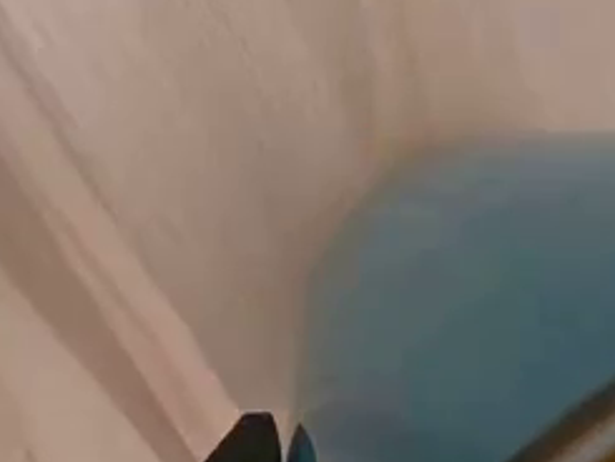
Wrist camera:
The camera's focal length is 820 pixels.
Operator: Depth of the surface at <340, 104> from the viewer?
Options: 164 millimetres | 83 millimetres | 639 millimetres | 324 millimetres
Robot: 164 millimetres
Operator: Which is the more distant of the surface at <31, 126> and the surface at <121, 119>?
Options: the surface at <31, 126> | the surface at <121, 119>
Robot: the surface at <31, 126>
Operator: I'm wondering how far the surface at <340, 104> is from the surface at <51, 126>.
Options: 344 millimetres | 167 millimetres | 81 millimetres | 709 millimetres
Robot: 167 millimetres
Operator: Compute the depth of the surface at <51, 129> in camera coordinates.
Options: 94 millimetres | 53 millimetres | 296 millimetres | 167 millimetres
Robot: 296 millimetres
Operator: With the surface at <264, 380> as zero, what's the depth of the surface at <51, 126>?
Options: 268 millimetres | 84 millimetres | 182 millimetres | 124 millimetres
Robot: 124 millimetres
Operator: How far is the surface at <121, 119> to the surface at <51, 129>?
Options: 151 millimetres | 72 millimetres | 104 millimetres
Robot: 151 millimetres
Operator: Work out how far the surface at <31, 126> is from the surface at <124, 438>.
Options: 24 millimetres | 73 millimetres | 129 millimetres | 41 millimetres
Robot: 129 millimetres
